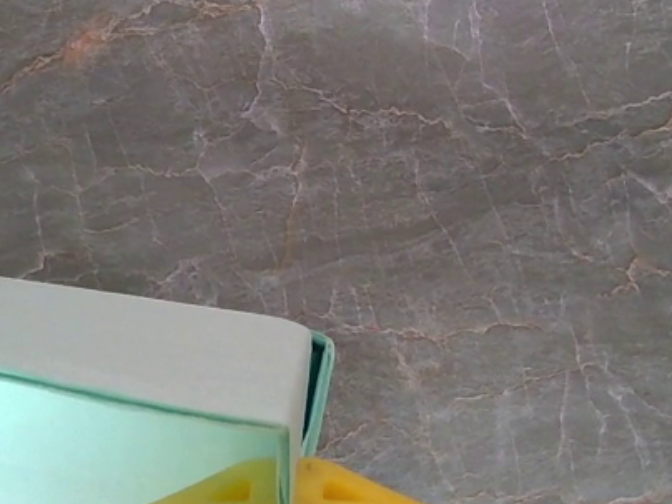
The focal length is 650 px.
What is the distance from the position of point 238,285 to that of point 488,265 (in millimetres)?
79

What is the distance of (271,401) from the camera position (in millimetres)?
87

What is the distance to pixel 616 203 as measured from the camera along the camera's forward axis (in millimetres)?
211

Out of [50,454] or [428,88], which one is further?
[428,88]

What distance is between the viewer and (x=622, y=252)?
20.9 cm

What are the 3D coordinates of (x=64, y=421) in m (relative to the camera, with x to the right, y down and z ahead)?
(-0.040, 0.025, 0.094)

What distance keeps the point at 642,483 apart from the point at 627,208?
0.083 m

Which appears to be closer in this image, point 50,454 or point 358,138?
point 50,454

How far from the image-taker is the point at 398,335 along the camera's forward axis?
0.205 metres

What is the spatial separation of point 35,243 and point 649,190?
198 millimetres

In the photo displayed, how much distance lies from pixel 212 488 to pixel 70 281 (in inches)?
5.73

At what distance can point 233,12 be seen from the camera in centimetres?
21.7

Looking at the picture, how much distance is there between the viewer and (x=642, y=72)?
0.710 feet

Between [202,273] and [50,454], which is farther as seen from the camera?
[202,273]

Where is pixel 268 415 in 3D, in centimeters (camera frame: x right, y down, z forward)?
(-0.9, 2.1, 8.5)

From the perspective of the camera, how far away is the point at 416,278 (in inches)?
8.15

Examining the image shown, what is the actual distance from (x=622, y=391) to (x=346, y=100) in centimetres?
12.5

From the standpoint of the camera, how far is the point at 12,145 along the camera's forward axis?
210 mm

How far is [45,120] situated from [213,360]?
0.503 feet

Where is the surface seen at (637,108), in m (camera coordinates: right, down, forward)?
(0.097, -0.046, 0.215)

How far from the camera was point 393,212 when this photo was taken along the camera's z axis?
0.210 m
